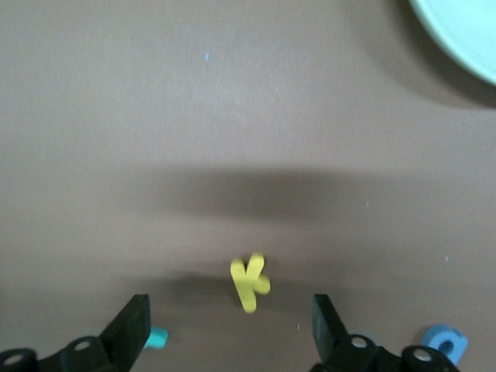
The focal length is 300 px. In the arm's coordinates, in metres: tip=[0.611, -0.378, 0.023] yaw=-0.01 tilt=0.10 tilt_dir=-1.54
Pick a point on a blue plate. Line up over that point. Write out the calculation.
Blue plate: pixel (460, 25)
Where the gripper would land: (233, 281)
Offset right in the image: about 0.130 m
Offset up in the image: about 0.146 m
Image right, in the arm's axes = (cos(yaw), sin(yaw)) = (cos(-0.01), sin(-0.01)) = (1.000, -0.010)
Image up, in the arm's axes = (-sin(yaw), cos(yaw)) = (0.010, 1.000)
Move = offset right * image right + offset up * image up = 0.130 * (1.000, -0.010) + 0.146 * (0.010, 1.000) = (0.131, 0.145) m
New position = tip + move = (0.611, -0.378) + (0.131, 0.145) = (0.742, -0.233) m
Distance to move = sqrt(0.131^2 + 0.145^2) = 0.195 m
Lined up already (within 0.02 m)? 0.195 >= 0.02, so no
